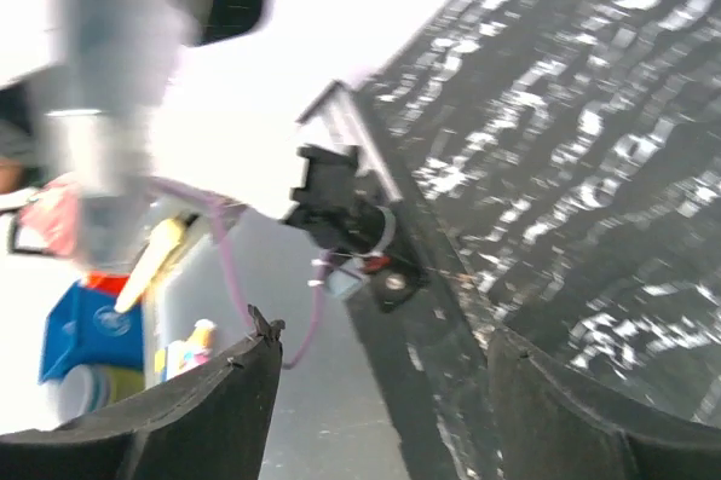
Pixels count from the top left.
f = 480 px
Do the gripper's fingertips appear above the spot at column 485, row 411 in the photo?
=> Yes.
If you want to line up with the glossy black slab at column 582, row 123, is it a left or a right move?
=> Right.
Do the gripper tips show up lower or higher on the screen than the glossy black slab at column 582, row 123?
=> Lower.
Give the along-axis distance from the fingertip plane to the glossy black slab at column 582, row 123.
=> Roughly 32.3 cm.
